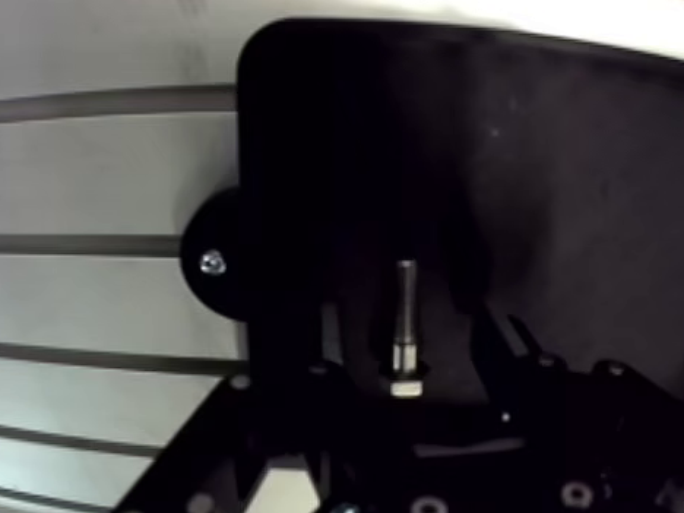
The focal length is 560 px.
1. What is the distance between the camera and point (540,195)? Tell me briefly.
Its depth is about 17.1cm.
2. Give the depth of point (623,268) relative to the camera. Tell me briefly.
Point (623,268) sits about 18.3cm away.
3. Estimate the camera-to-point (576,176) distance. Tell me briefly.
It's 16.9cm away.
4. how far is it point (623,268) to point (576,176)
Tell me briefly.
Roughly 4.1cm in a straight line.
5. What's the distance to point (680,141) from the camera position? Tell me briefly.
Maybe 16.3cm.
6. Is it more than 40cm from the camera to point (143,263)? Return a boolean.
false
